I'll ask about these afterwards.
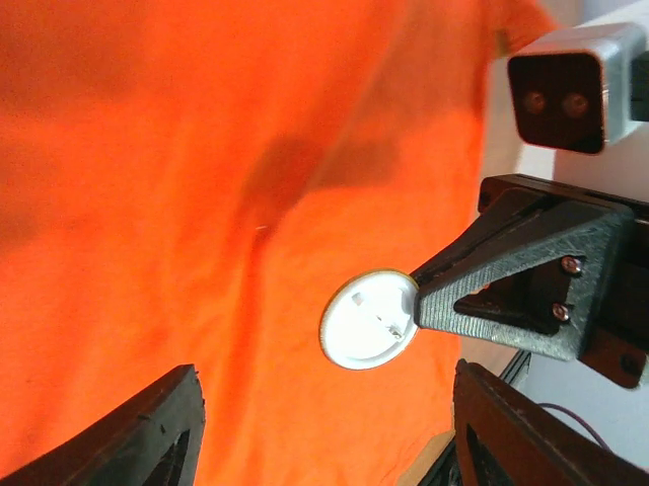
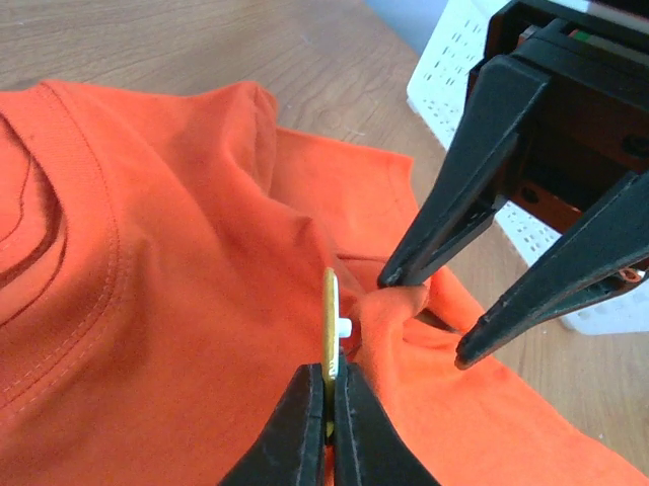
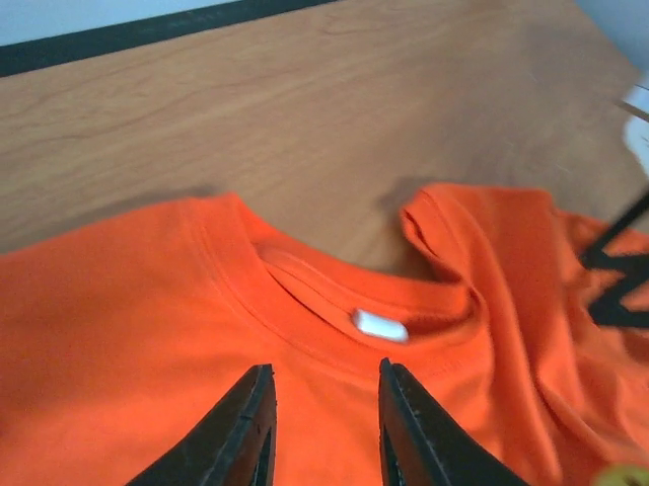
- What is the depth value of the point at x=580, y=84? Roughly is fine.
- The range from the camera to the point at x=580, y=84 is 40 centimetres.
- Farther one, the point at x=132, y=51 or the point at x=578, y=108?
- Between the point at x=132, y=51 and the point at x=578, y=108, the one lying at greater depth is the point at x=578, y=108.
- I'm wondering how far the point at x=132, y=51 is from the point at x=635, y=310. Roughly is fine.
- The straight-line distance between the point at x=635, y=310 and the point at x=132, y=51 is 29 centimetres.
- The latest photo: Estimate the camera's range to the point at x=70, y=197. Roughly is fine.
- The point at x=70, y=197 appears at a camera distance of 17 centimetres.
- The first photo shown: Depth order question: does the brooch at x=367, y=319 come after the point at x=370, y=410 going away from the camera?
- nope
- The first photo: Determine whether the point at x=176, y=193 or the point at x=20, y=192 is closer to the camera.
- Looking at the point at x=176, y=193 and the point at x=20, y=192, the camera sits closer to the point at x=20, y=192.
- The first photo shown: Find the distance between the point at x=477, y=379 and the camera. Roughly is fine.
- The camera is separated from the point at x=477, y=379 by 9 centimetres.
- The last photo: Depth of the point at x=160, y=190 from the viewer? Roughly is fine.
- From the lens, the point at x=160, y=190 is about 19 centimetres away.
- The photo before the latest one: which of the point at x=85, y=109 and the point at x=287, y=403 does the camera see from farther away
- Of the point at x=85, y=109 and the point at x=287, y=403, the one with the larger depth is the point at x=85, y=109.
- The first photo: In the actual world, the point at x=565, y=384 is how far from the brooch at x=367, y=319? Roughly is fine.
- distance from the point at x=565, y=384 to the brooch at x=367, y=319 is roughly 79 centimetres
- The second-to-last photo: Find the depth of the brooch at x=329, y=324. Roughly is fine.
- The brooch at x=329, y=324 sits 9 centimetres from the camera.
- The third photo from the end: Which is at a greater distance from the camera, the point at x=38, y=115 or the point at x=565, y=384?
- Looking at the point at x=38, y=115 and the point at x=565, y=384, the one further back is the point at x=565, y=384.
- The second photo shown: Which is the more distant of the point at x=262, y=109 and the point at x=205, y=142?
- Between the point at x=262, y=109 and the point at x=205, y=142, the more distant from the lens is the point at x=262, y=109.
